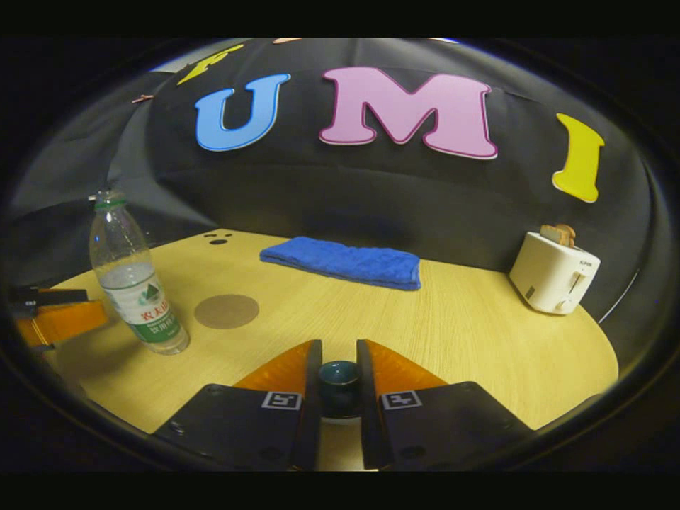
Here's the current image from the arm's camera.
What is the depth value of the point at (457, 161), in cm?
39.7 centimeters or so.
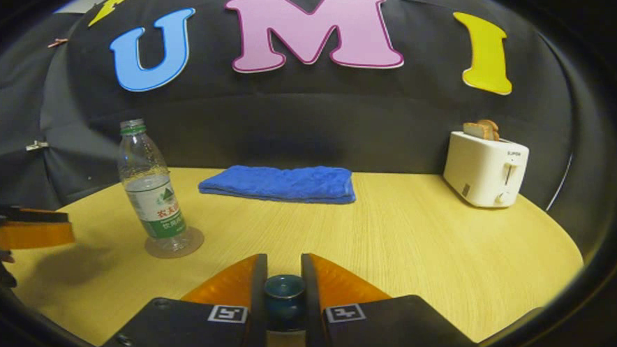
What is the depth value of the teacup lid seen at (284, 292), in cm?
9.6 centimeters or so.
